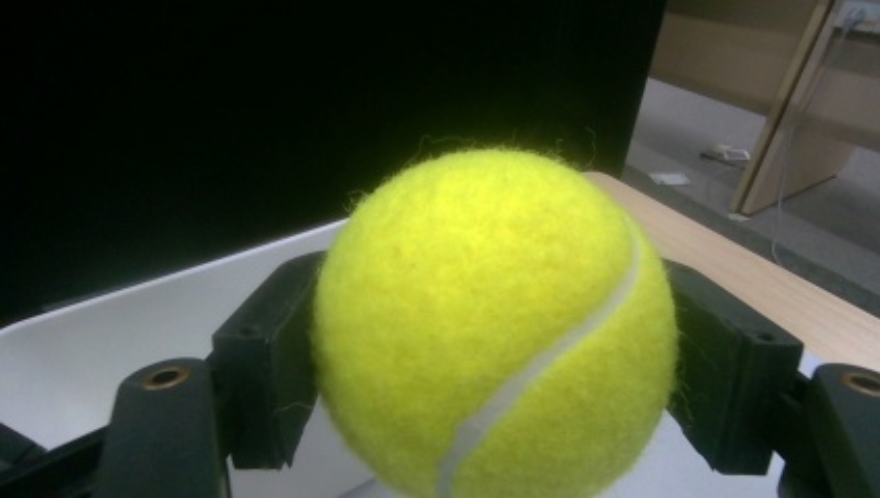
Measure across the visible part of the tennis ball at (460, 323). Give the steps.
Actual size ~ 6.0 cm
Opposite edges: (316, 323), (675, 323)
Size in pixels = 675 - 316 = 359 px
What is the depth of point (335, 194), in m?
1.269
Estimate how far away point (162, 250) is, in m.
1.126
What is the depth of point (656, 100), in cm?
247.0
